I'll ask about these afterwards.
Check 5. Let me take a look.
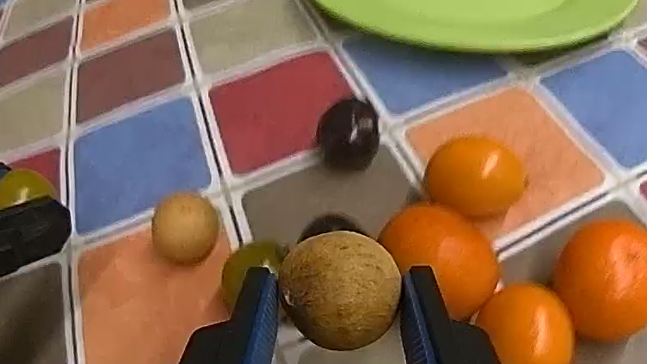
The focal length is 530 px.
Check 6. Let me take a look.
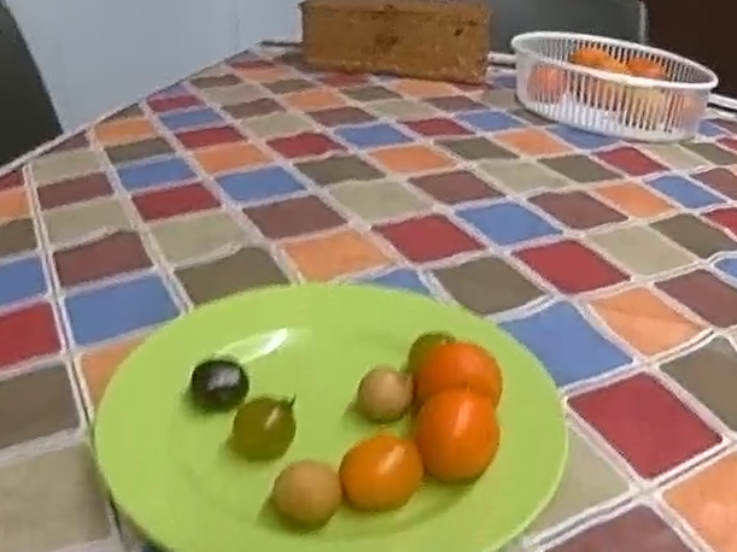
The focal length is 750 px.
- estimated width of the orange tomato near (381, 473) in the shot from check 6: 1.4 inches
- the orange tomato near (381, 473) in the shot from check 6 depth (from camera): 11.9 inches
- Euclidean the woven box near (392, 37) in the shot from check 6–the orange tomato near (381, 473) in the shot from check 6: 31.2 inches
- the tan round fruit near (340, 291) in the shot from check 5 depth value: 4.3 inches
